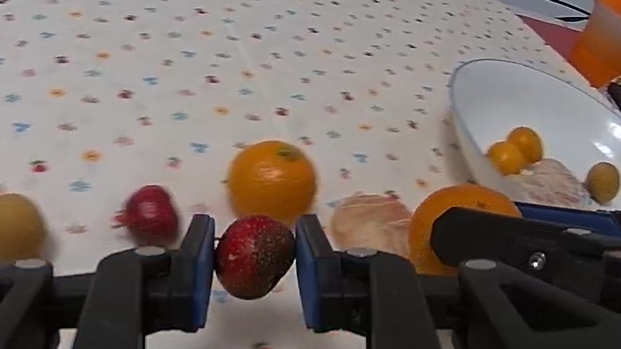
**Would an on-camera flash light the small dark red fruit at (256, 249) less strongly than the small orange fruit at (273, 176)?
a: no b: yes**
a: no

**Towing the small orange fruit at (273, 176) and the small dark red fruit at (256, 249) away from the lens together, is the small dark red fruit at (256, 249) the trailing one?
a: no b: yes**
b: yes

